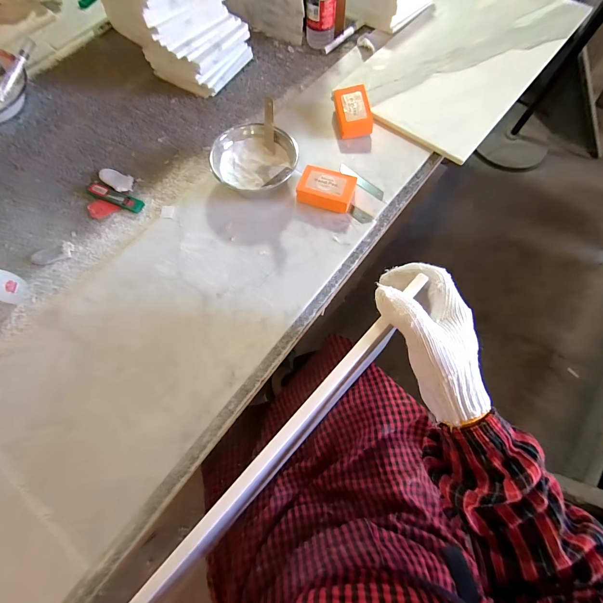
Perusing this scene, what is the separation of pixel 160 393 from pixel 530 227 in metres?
1.944

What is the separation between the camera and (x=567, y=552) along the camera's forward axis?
22.7 centimetres

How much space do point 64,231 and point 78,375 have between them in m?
0.266

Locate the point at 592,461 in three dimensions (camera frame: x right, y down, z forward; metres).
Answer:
(0.945, 0.521, 0.956)

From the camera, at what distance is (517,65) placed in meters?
0.627

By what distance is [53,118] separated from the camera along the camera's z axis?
2.015 feet

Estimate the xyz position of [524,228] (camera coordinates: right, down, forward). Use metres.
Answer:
(1.221, -0.400, 1.612)

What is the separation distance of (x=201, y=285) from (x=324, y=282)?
19.5cm

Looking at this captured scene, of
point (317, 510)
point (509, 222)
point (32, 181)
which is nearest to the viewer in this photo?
point (317, 510)

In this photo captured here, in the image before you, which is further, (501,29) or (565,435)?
(565,435)

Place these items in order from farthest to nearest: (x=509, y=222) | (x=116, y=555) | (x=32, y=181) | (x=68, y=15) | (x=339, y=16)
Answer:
(x=509, y=222), (x=68, y=15), (x=339, y=16), (x=32, y=181), (x=116, y=555)

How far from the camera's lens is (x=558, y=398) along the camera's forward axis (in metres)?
1.145

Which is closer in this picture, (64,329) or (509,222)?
(64,329)

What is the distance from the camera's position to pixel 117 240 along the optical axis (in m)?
0.505

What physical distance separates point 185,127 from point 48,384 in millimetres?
522

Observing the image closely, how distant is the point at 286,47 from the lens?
0.692m

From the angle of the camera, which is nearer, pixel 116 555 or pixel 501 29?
pixel 116 555

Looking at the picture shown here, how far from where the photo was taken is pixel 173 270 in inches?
18.71

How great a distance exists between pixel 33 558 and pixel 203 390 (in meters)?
0.295

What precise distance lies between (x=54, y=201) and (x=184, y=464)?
0.520 m

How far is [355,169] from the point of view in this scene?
0.550 m

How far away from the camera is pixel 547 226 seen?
1576 millimetres

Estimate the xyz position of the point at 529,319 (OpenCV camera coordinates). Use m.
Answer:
(1.001, 0.077, 1.294)
